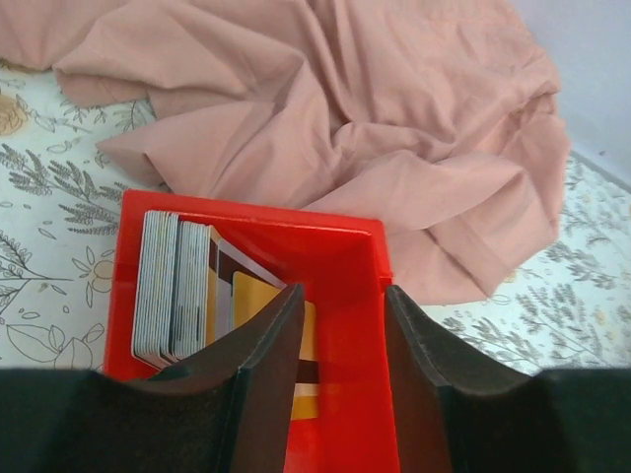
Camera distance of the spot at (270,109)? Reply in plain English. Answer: In this image, the depth of the spot at (270,109) is roughly 24.5 centimetres.
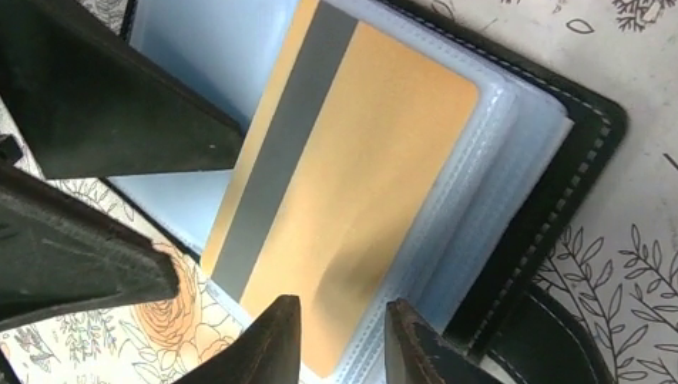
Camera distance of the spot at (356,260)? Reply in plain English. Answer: In this image, the depth of the spot at (356,260) is roughly 15.2 centimetres.
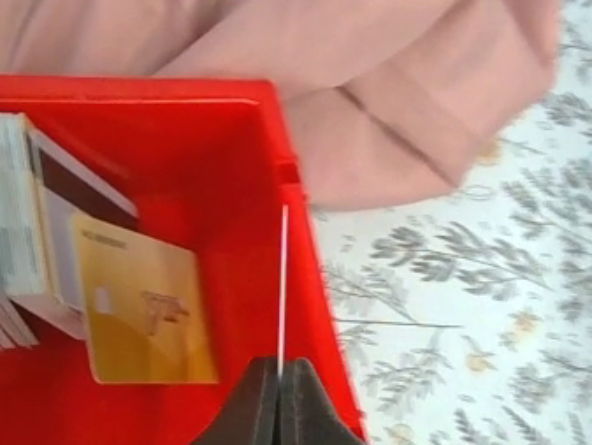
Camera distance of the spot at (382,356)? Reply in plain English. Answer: In this image, the depth of the spot at (382,356) is roughly 33.7 centimetres.
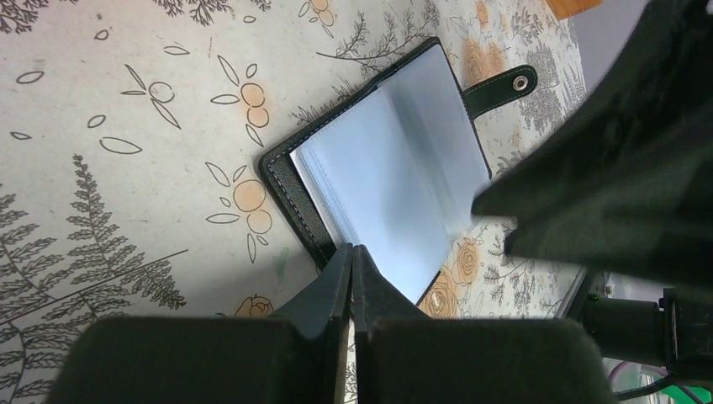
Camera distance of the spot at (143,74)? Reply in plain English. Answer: In this image, the depth of the spot at (143,74) is roughly 10.5 centimetres.
